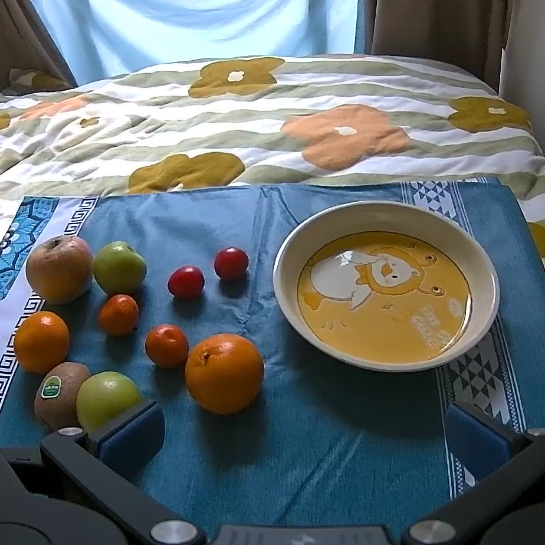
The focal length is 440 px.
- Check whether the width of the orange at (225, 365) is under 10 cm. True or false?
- True
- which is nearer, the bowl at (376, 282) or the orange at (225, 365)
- The orange
